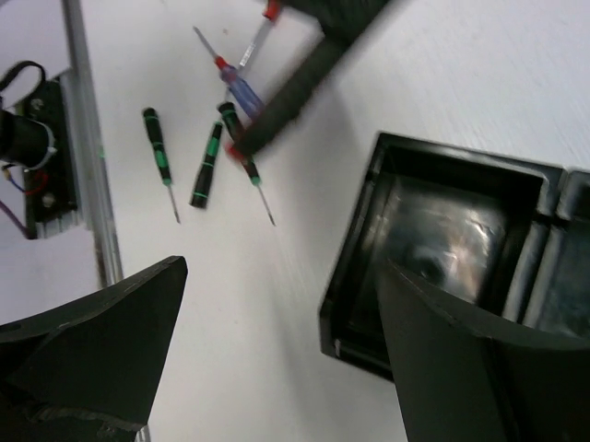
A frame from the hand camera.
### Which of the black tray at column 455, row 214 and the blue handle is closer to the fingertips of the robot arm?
black tray

